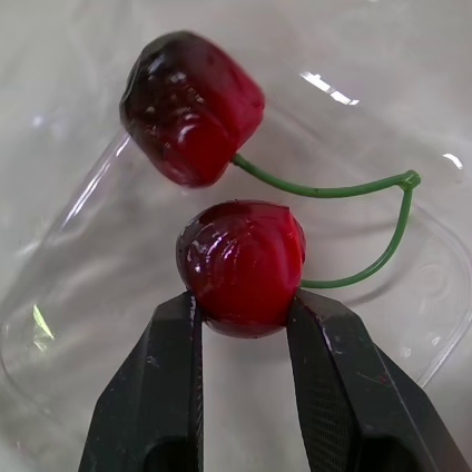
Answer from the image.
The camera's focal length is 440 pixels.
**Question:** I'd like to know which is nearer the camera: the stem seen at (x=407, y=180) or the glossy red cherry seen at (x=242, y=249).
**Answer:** The glossy red cherry is nearer the lens.

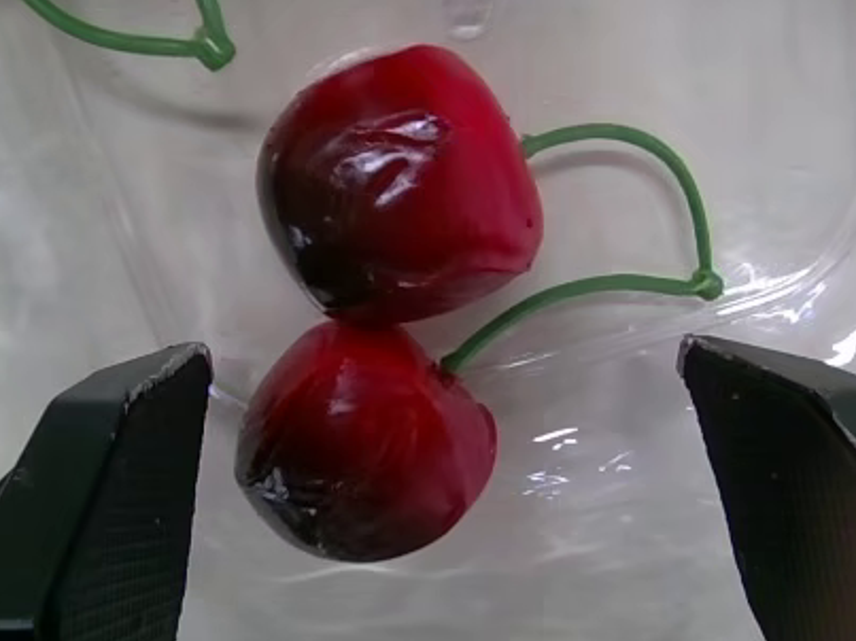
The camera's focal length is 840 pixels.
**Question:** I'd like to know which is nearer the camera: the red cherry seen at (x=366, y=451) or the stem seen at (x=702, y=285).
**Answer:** The red cherry is nearer the lens.

